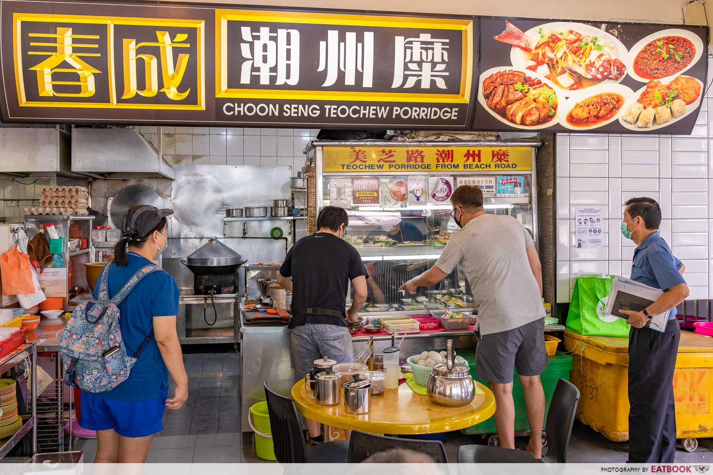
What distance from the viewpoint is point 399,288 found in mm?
4133

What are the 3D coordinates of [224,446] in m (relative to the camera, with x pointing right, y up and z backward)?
(-1.09, -1.73, -4.35)

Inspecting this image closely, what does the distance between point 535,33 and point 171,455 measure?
4.29 metres

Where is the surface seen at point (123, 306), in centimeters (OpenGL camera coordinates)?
(-119, -35, -271)

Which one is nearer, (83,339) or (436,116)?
(83,339)

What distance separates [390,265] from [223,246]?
3470mm

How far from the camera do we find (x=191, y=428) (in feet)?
15.6

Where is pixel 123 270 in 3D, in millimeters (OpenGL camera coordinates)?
(-1211, -169, -2740)

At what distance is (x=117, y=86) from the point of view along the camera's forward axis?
3553mm

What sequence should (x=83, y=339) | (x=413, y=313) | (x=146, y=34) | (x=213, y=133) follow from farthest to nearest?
(x=213, y=133) > (x=413, y=313) > (x=146, y=34) > (x=83, y=339)

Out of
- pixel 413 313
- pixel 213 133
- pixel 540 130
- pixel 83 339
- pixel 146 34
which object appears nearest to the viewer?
pixel 83 339

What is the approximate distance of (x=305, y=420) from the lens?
4.14 m

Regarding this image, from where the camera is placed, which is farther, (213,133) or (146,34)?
(213,133)

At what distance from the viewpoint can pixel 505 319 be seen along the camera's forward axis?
3.62 meters

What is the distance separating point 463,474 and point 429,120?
2.43m

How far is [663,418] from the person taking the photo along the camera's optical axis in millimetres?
3504

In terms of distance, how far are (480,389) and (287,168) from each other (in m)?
6.11

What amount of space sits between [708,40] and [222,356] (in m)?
6.66

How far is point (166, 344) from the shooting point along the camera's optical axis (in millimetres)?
2744

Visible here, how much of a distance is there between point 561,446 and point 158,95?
3.29 meters

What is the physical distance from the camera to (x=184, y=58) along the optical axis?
3.57 m

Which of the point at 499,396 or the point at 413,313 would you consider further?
the point at 413,313

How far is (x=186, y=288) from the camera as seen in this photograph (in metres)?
8.11
